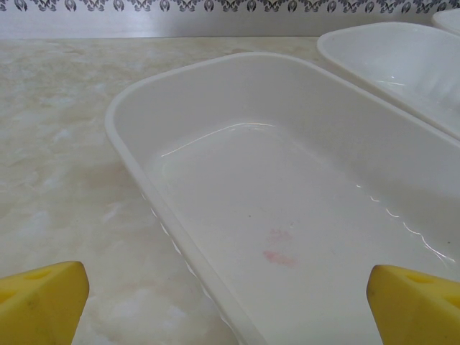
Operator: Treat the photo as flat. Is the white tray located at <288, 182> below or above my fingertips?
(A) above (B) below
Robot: (A)
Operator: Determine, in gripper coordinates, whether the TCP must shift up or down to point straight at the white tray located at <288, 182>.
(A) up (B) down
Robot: (B)
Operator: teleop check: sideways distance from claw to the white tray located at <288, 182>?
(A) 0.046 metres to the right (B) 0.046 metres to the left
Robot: (A)
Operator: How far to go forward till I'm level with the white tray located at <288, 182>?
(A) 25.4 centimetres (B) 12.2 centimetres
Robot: (B)
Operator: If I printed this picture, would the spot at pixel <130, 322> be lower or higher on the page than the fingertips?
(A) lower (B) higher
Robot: (A)
